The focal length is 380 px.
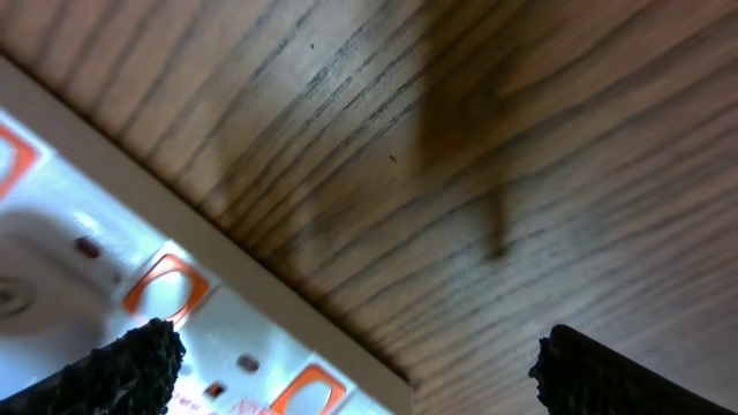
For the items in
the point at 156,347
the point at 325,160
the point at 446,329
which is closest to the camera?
the point at 156,347

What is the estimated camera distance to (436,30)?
90 millimetres

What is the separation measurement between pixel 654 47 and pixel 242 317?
12.6 cm

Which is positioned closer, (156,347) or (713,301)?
(156,347)

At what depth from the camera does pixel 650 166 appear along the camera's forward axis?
0.098 m

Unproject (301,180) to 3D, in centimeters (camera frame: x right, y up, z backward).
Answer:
(-1.9, 0.7, -11.0)

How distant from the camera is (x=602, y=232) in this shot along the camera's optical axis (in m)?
0.107

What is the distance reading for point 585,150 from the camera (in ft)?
0.321

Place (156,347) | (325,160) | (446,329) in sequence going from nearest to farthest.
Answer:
(156,347), (325,160), (446,329)

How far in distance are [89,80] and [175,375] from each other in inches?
3.29

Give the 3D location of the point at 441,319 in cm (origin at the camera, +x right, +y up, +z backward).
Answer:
(2.5, -3.9, -12.6)

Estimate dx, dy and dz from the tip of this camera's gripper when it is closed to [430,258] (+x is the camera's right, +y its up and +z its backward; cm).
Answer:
(2.0, 1.8, -2.2)

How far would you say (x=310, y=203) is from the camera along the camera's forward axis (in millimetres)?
113

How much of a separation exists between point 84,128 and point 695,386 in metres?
0.212

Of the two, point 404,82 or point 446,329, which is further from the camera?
point 446,329

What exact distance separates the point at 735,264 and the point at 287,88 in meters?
0.136

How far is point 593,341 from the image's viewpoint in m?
0.081

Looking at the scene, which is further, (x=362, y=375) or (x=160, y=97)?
(x=362, y=375)

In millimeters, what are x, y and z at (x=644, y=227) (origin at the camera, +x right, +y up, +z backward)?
(79, -6, -105)

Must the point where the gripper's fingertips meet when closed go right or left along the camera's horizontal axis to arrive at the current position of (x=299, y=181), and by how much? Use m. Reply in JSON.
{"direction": "left", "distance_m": 0.019}

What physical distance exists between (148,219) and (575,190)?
0.386ft

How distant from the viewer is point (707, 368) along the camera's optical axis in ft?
0.405

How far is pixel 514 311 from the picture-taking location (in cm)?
12.2

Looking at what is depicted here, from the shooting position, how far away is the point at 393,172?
0.106 metres

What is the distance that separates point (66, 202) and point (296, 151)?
6.1 cm

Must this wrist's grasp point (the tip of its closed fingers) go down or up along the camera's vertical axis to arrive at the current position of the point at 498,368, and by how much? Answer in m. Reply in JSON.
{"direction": "down", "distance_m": 0.023}

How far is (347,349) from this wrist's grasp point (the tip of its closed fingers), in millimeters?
35
